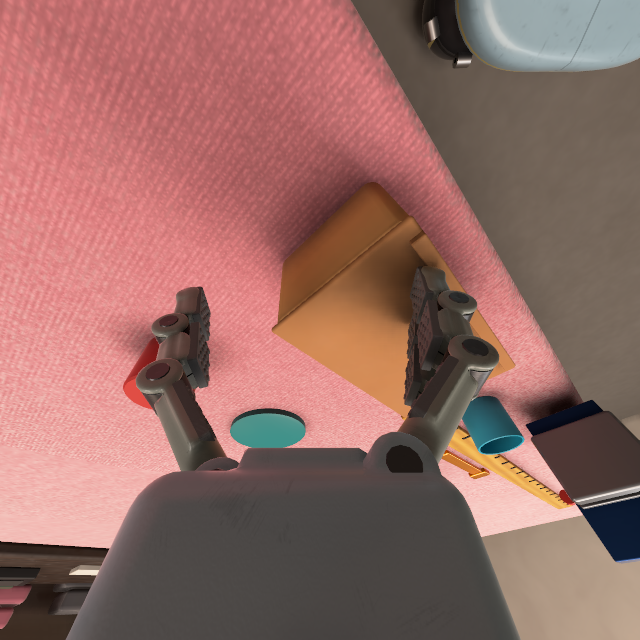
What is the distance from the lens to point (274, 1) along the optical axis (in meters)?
0.129

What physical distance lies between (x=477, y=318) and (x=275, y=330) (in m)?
0.123

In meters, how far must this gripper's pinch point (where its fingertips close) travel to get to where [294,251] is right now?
0.080

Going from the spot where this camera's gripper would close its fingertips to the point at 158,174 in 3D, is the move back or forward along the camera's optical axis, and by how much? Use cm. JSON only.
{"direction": "forward", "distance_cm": 2.8}

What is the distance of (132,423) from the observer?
1.218 ft

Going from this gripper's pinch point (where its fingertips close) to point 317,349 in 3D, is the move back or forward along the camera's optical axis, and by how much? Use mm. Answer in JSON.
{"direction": "forward", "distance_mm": 26}

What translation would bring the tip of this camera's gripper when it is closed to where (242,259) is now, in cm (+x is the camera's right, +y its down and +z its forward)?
(-6.0, -4.0, 7.2)

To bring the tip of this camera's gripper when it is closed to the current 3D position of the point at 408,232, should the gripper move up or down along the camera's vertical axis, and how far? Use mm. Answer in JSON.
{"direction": "up", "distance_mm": 31}

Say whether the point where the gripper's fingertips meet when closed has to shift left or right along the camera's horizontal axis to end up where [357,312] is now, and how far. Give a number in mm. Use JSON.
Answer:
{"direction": "right", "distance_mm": 27}

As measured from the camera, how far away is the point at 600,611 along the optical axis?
6.031 feet

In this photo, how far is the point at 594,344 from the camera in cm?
153.4

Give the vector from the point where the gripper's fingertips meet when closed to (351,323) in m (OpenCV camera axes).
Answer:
(0.024, 0.013, 0.013)

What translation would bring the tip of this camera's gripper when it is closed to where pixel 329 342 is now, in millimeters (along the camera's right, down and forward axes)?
(11, 25, 23)

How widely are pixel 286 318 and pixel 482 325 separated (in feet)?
0.397

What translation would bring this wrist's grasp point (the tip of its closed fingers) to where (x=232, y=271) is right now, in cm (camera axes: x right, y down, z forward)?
(-7.1, -3.1, 7.9)

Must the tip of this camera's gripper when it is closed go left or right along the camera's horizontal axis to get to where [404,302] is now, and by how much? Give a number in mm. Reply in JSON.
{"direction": "right", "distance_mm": 53}

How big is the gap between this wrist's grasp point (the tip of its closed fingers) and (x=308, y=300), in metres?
0.002

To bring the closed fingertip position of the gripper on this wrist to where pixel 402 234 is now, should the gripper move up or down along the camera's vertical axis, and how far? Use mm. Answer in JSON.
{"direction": "up", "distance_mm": 30}

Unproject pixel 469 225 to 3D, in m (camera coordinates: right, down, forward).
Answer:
(0.123, -0.078, 0.213)

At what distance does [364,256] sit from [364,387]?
0.370 feet
